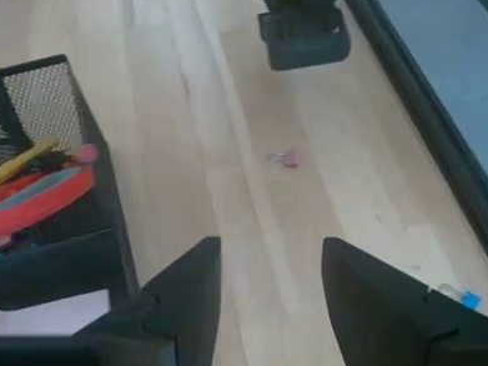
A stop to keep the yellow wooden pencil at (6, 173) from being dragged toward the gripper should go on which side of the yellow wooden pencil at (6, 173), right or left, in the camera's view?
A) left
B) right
B
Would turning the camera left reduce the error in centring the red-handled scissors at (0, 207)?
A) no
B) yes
B
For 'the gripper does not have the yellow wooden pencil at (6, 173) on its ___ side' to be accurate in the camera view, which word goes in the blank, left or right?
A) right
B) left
A
